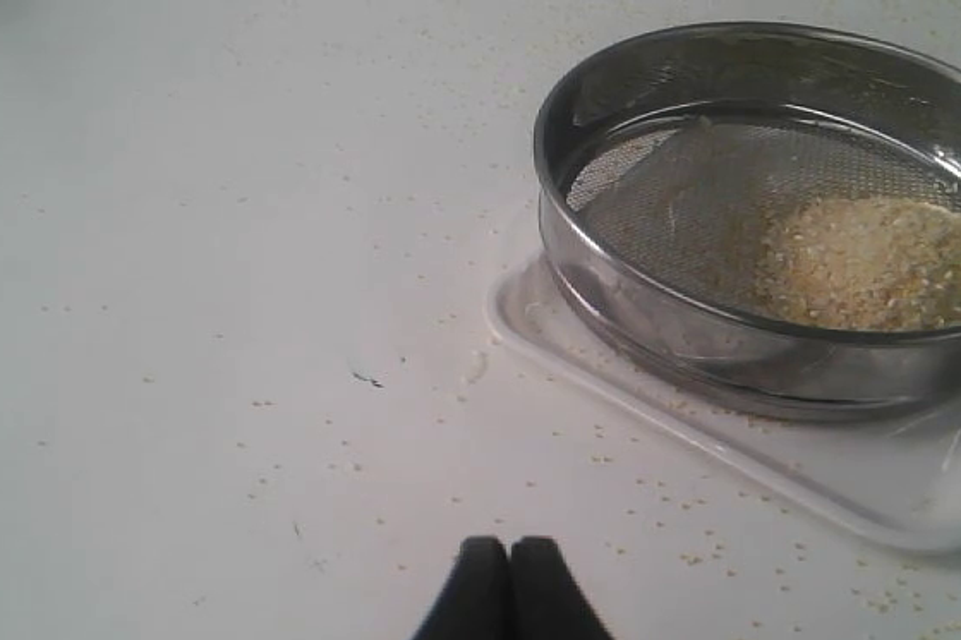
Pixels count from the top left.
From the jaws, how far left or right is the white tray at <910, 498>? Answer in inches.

Right by 5.2 inches.

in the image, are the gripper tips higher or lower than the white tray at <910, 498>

Lower.

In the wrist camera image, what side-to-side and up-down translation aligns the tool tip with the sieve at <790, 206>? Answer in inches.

Right by 5.1 inches / up by 0.4 inches.

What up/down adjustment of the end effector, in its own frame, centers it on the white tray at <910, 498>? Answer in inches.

Down by 2.5 inches.

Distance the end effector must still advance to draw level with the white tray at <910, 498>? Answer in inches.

5.7 inches.

